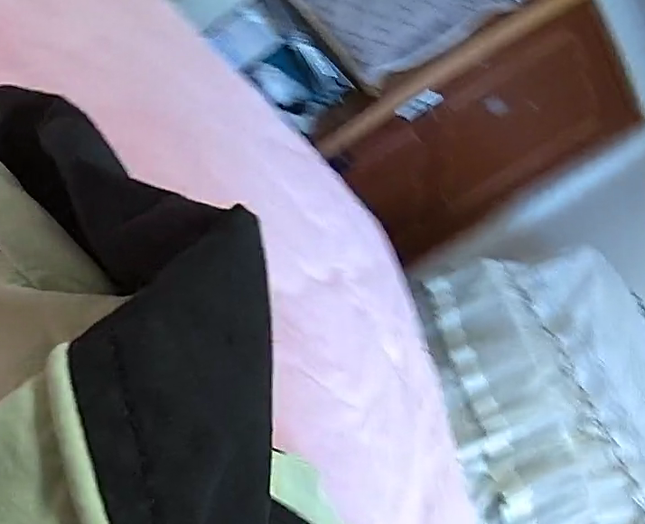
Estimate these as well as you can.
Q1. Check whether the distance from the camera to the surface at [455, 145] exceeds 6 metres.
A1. no

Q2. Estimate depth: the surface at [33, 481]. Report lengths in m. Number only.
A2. 0.056

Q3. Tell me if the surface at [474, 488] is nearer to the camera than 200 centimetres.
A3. yes

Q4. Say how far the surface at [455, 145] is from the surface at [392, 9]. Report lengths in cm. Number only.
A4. 97.3

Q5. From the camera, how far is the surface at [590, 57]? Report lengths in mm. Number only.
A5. 2493

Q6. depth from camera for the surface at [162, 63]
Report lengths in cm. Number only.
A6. 76.1

